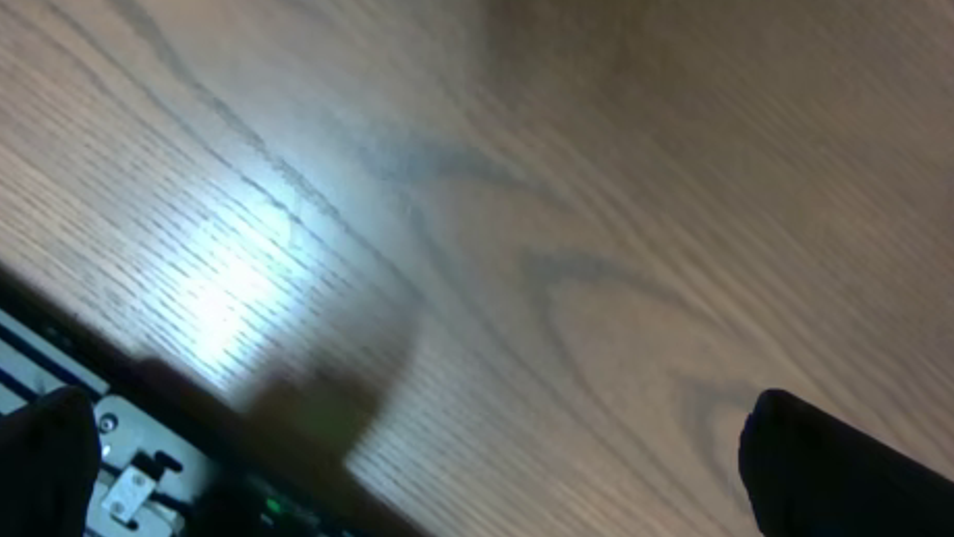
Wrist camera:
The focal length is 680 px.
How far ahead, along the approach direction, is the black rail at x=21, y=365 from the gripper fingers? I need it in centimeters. That'd be 19.1 cm.
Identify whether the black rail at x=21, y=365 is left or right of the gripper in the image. Pretty sure it's left.
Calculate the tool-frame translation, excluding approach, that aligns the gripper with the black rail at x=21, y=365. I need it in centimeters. It's 19.9 cm to the left and 15.5 cm down in the gripper's frame.
